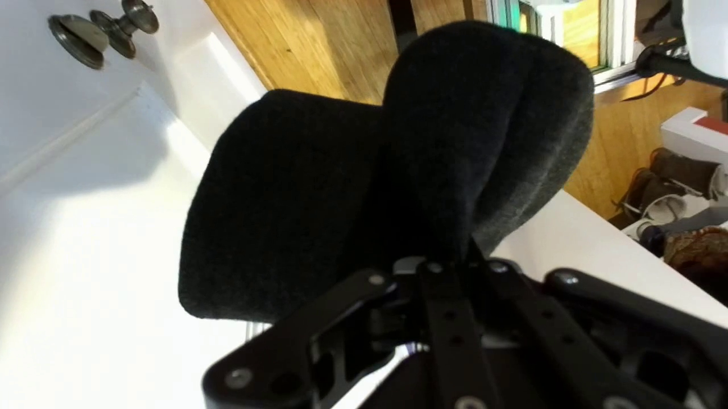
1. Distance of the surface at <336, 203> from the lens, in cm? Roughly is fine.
Along the camera's viewing axis, the surface at <336, 203> is 15 cm out.
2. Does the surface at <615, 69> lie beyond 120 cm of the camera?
No
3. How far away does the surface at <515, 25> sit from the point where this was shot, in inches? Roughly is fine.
Measured from the camera, the surface at <515, 25> is 28 in away.
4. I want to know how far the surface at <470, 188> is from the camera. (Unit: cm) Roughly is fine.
The distance from the camera to the surface at <470, 188> is 13 cm.
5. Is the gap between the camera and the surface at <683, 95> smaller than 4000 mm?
Yes
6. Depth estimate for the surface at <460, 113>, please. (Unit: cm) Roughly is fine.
Looking through the camera, the surface at <460, 113> is about 13 cm away.
